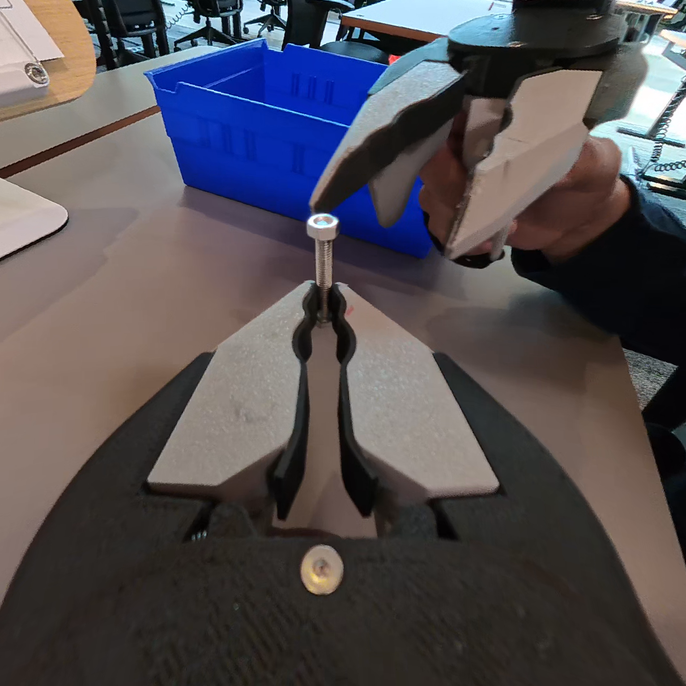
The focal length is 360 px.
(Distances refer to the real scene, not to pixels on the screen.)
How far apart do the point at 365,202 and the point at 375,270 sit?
2.31 inches

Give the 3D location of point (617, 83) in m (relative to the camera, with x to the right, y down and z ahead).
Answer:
(0.096, -0.092, 0.125)

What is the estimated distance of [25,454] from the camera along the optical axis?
7.20 inches

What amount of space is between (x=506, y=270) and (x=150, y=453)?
35.1 centimetres

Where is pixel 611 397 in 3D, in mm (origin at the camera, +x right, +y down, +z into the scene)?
(188, 37, 266)

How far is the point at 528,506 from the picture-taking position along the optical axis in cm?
6.5

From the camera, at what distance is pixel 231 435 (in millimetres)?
74

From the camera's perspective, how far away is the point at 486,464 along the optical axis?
0.071 metres

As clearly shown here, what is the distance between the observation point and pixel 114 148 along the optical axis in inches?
15.55

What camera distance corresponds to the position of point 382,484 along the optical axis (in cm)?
7.1

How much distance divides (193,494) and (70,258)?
0.299 meters

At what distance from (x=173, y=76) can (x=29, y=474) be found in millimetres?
340

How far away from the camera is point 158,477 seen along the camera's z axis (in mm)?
66

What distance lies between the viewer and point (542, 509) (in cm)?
6.5

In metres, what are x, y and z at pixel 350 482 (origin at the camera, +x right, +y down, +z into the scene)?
(0.001, 0.029, 0.080)

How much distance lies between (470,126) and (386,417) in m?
0.161

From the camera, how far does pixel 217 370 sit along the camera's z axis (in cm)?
8.9

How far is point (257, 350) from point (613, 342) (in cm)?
32.1
